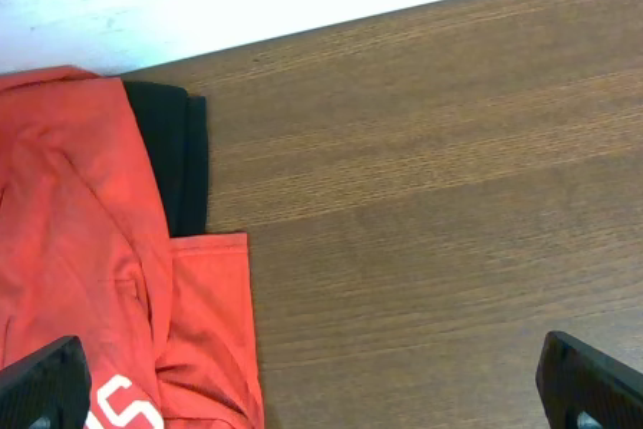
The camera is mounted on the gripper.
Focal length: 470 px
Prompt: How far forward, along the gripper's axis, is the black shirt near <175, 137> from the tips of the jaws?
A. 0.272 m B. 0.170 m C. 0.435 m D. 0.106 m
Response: A. 0.272 m

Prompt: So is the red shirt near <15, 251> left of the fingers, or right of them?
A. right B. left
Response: B. left

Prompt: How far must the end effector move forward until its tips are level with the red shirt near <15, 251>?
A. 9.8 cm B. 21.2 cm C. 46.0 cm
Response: B. 21.2 cm

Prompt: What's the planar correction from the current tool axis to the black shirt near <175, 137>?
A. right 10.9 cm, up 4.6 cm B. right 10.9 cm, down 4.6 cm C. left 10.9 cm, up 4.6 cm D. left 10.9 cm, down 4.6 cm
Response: D. left 10.9 cm, down 4.6 cm

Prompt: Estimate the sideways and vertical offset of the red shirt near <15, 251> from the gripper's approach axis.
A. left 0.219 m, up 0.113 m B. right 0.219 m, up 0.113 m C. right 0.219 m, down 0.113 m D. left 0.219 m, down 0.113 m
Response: D. left 0.219 m, down 0.113 m

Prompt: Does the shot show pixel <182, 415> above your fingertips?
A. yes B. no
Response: B. no

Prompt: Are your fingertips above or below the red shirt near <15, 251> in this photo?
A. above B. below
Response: B. below

